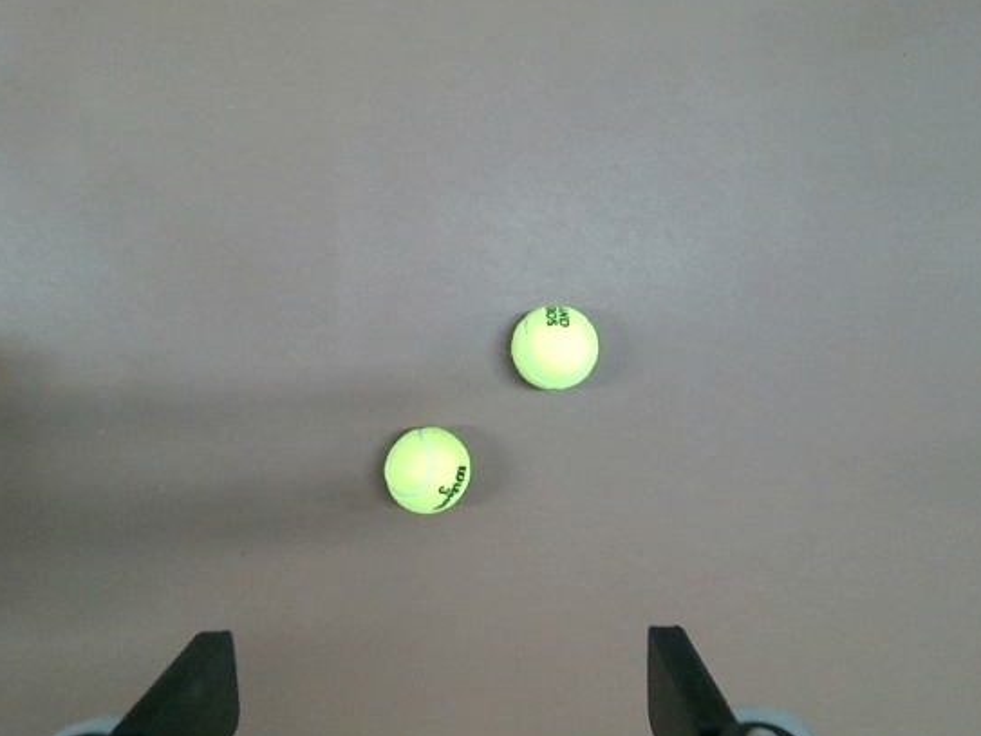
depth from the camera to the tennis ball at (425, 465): I'd say 53.1 cm.
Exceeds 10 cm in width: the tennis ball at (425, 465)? No
